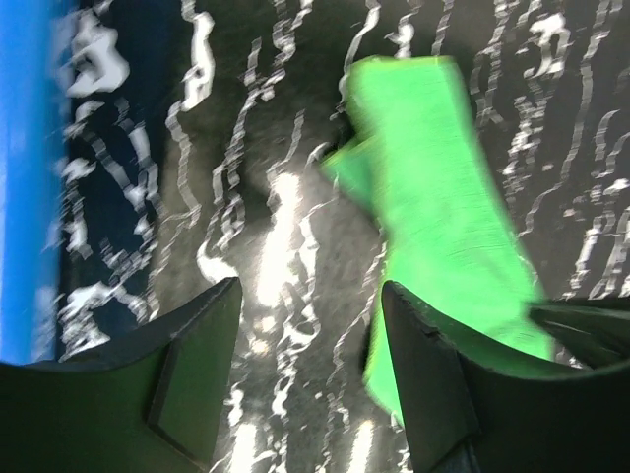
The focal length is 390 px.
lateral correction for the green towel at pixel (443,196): right
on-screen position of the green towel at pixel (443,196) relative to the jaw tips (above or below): above
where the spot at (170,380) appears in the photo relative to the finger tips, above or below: below
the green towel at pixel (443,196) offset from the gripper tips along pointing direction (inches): 4.9
